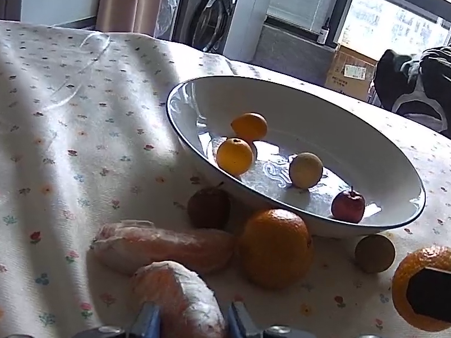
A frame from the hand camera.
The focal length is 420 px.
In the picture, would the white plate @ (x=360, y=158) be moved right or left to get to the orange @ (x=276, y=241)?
left
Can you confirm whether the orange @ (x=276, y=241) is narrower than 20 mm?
no
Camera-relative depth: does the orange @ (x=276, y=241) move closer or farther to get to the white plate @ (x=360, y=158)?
farther
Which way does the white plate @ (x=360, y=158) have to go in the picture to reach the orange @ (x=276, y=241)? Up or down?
down
